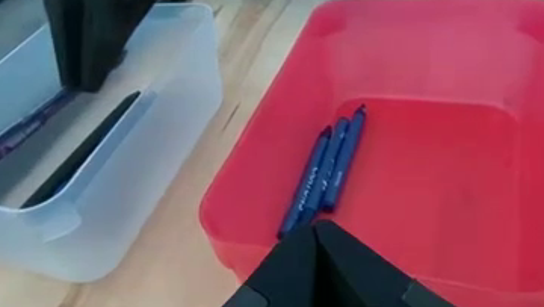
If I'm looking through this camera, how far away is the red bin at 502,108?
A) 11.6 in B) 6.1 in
A
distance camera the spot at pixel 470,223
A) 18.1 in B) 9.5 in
B
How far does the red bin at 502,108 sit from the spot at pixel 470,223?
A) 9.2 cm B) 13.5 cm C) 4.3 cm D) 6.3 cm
A
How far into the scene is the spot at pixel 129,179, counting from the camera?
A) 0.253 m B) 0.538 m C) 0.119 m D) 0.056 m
A
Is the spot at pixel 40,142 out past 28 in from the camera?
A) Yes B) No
B
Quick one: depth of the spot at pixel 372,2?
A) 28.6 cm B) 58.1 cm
A
